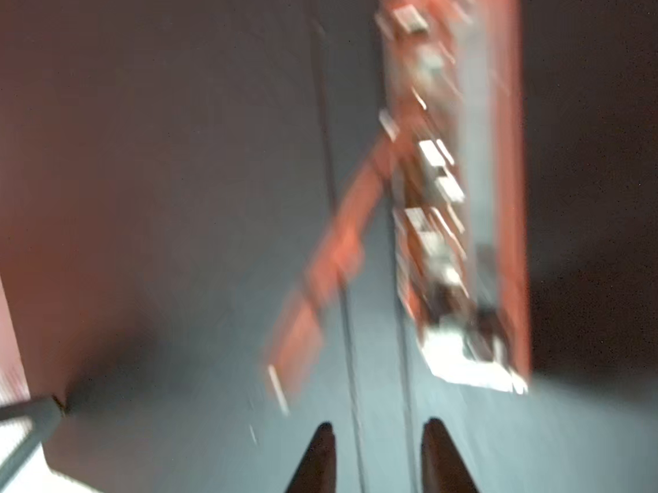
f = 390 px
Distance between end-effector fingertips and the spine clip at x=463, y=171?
6.7 centimeters

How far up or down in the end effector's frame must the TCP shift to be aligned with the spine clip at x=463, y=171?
up by 5.1 centimeters

